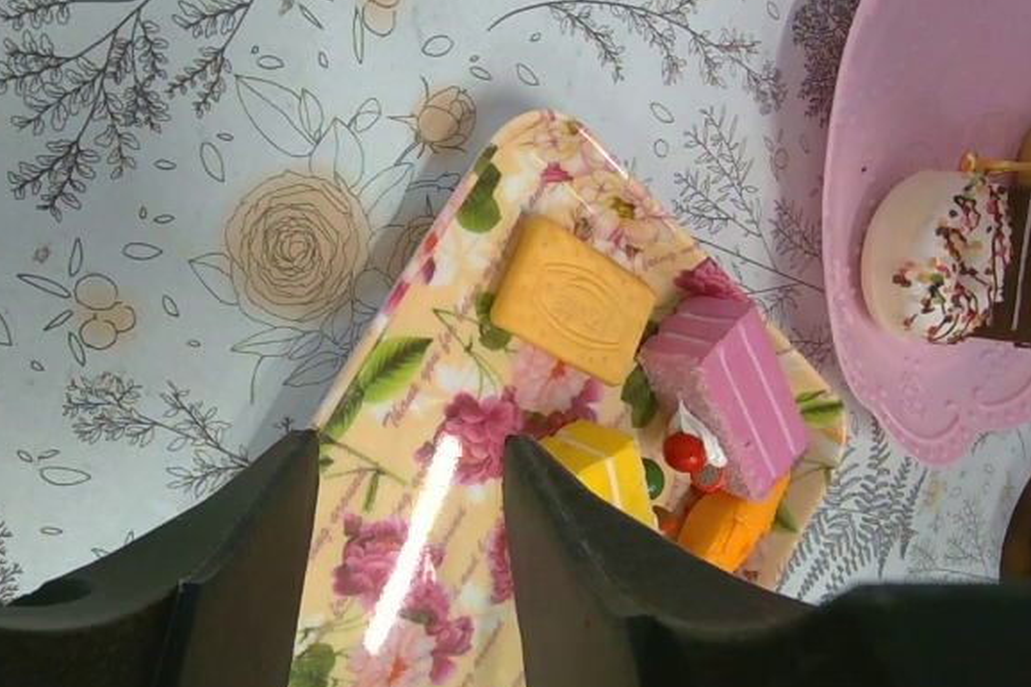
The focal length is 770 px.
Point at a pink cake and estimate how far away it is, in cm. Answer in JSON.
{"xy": [710, 364], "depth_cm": 24.1}
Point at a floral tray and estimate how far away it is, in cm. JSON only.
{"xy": [405, 686], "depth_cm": 23.9}
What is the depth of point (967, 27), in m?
0.320
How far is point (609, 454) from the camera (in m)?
0.227
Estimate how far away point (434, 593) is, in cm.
23.8
